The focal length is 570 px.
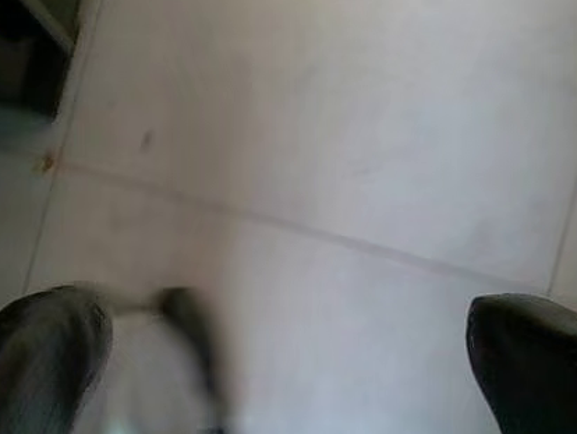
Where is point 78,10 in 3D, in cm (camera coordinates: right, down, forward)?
(-21.7, -21.3, 58.3)

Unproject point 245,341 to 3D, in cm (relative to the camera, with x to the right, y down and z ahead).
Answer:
(-5.0, 14.4, 64.4)

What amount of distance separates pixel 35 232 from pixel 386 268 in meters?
0.414

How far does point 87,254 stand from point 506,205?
489mm

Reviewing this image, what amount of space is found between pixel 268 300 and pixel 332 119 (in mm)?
224

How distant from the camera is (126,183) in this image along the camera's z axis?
2.151 ft

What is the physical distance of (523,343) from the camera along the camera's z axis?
0.086 metres

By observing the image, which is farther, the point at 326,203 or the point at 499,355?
the point at 326,203

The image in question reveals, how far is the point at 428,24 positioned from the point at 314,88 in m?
0.151

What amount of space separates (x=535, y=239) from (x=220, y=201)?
0.365 metres

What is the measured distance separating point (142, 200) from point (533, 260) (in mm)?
457

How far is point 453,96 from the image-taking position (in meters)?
0.679

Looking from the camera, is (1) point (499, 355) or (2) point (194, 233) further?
(2) point (194, 233)

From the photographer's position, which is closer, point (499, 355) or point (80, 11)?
point (499, 355)

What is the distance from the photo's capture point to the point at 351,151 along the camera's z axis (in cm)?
66.4

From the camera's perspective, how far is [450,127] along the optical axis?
2.201 ft

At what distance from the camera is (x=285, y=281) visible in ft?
2.132

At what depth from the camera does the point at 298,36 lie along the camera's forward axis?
680 mm

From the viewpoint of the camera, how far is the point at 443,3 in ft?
2.243

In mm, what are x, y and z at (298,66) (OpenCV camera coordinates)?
(11, -176, 679)

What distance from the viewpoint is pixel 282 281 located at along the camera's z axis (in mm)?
650
